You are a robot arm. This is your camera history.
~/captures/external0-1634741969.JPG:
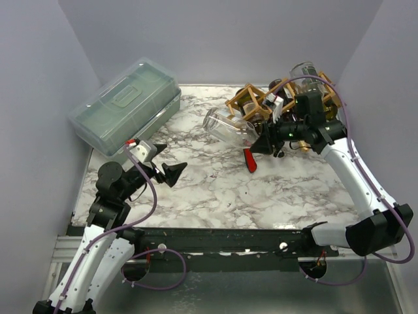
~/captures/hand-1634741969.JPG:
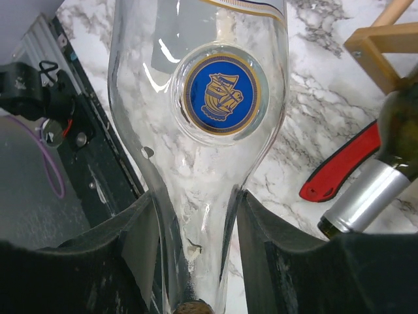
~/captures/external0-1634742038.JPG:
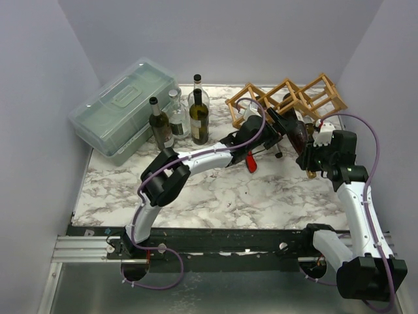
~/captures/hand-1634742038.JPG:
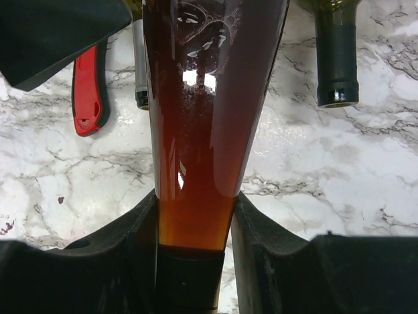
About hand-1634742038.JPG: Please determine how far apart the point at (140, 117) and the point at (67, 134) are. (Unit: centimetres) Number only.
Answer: 9.3
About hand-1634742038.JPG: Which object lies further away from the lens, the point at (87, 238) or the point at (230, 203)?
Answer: point at (230, 203)
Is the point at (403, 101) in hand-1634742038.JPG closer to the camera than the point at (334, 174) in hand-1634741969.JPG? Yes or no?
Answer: yes
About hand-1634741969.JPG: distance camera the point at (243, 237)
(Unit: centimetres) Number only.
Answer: 11.6
